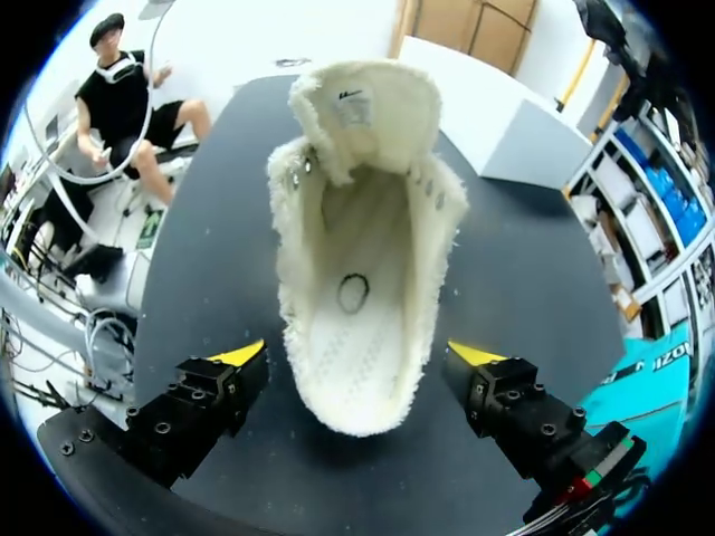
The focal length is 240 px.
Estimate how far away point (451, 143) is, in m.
0.328
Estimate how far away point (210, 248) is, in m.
0.178
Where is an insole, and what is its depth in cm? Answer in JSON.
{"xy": [355, 352], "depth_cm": 14.3}
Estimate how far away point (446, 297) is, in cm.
18.8
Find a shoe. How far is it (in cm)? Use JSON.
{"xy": [369, 207], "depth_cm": 21.0}
